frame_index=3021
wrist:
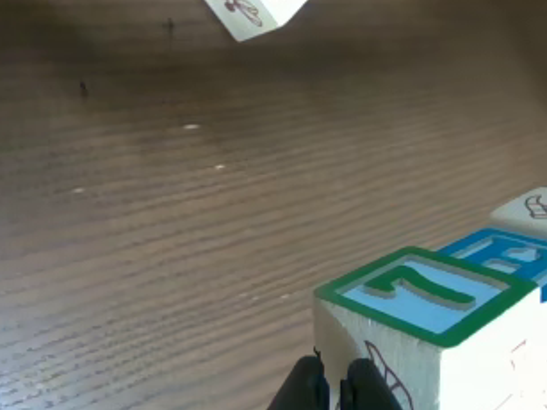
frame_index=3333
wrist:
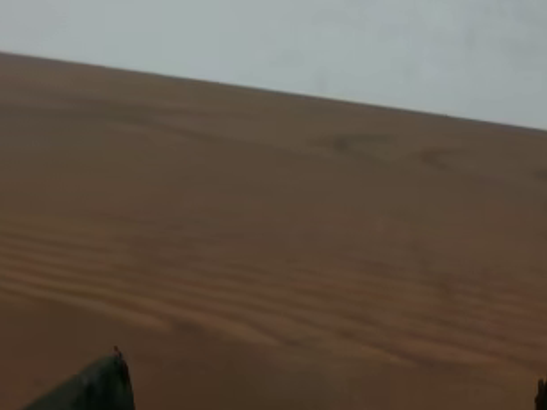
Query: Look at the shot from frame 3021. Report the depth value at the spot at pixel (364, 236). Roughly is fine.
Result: 261 mm
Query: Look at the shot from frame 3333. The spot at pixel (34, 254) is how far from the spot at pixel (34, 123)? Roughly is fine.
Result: 184 mm
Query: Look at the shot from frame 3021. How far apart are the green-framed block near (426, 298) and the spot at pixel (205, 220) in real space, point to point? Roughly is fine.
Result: 125 mm
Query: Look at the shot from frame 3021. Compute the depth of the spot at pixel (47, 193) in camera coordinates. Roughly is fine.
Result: 180 mm
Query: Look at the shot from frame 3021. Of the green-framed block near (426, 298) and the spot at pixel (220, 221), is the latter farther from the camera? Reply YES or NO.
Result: YES
